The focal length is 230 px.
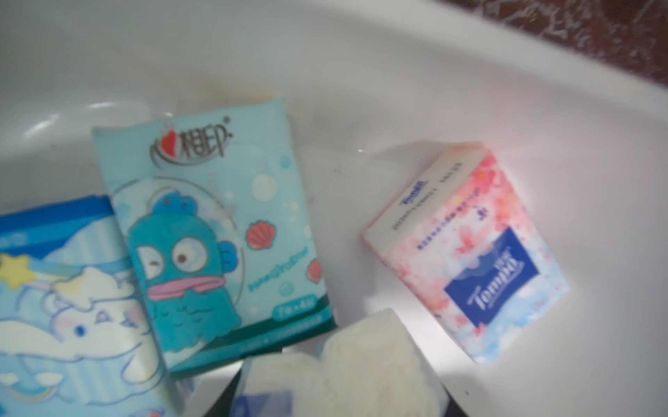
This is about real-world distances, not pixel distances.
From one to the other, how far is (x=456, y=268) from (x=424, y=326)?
5.2cm

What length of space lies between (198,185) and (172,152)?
0.033ft

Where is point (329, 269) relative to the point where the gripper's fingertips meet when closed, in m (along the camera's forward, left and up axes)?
(0.014, 0.002, 0.023)

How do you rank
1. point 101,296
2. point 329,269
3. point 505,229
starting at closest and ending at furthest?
point 101,296
point 505,229
point 329,269

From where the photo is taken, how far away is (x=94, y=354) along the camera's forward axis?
6.8 cm

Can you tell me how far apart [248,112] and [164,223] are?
1.46 inches

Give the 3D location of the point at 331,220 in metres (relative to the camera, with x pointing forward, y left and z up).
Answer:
(0.104, 0.001, -0.005)

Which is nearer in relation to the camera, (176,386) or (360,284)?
(176,386)

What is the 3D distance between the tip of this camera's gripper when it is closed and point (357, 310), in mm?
24

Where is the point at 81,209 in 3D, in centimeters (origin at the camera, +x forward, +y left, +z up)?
(6.3, 6.8, 0.0)

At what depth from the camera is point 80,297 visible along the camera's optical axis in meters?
0.065

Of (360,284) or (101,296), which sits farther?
(360,284)

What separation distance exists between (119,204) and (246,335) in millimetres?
50

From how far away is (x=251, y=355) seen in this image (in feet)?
0.242

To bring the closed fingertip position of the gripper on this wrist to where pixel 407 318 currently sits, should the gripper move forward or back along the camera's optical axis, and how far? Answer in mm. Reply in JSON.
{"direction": "forward", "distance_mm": 26}

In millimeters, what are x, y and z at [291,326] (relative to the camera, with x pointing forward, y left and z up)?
(76, 14, -36)

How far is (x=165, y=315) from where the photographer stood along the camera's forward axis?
69mm

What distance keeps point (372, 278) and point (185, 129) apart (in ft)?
0.307

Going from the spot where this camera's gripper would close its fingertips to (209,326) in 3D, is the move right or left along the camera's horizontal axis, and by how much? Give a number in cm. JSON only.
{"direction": "left", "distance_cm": 3.8}

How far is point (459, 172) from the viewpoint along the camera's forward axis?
85 mm

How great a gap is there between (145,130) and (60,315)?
5.5 centimetres

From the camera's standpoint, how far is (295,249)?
75 millimetres

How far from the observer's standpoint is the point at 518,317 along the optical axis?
0.328ft

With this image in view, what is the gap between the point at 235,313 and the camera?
0.072 meters

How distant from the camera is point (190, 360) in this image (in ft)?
0.233

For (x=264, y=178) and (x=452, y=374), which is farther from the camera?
(x=452, y=374)

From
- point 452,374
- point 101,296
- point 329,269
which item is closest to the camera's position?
point 101,296
